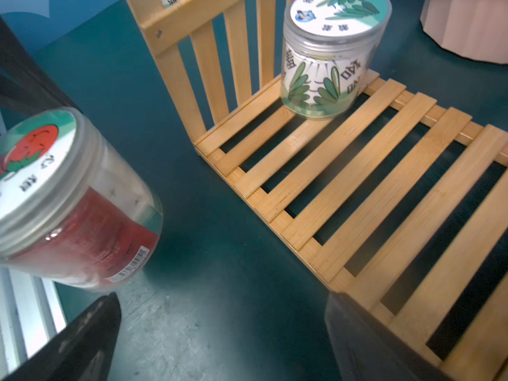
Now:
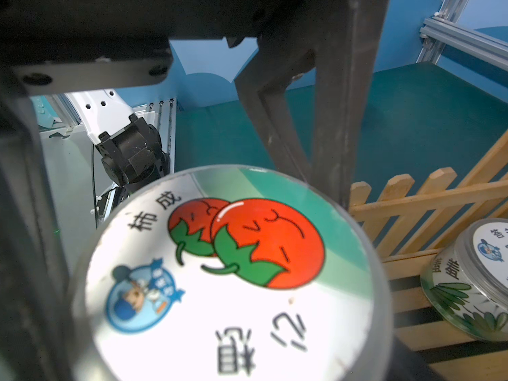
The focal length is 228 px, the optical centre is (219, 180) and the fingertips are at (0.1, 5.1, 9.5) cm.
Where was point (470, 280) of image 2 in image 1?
[300, 55]
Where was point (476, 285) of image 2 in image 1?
[305, 55]
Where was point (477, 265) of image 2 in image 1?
[298, 33]
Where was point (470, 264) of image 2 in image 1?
[295, 38]
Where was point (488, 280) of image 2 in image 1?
[309, 39]
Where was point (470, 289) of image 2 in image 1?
[305, 66]
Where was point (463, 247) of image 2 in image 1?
[287, 28]
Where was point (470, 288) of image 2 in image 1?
[304, 64]
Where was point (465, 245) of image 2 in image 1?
[287, 24]
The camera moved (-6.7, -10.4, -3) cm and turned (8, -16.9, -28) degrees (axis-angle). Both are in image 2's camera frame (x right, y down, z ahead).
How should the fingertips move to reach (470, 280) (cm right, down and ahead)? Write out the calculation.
Same point in image 1: (300, 55)
Lens distortion: small, but non-square pixels can throw off triangulation
Depth by eye ≈ 21.1 cm
Right of the camera ≈ 23.2 cm
Down from the camera ≈ 8.7 cm
Offset = (right, down, depth) − fingertips = (23.2, 8.7, 21.1) − (0.1, 5.1, 9.5) = (23.1, 3.6, 11.6) cm
If I closed now, would that point be between the fingertips? no
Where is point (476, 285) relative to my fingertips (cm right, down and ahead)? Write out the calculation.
Same point in image 1: (305, 55)
Lens distortion: small, but non-square pixels can throw off triangulation
Depth by eye ≈ 20.8 cm
Right of the camera ≈ 23.5 cm
Down from the camera ≈ 9.0 cm
Offset = (right, down, depth) − fingertips = (23.5, 9.0, 20.8) − (0.1, 5.1, 9.5) = (23.4, 3.9, 11.3) cm
If I closed now, would that point be between the fingertips? no
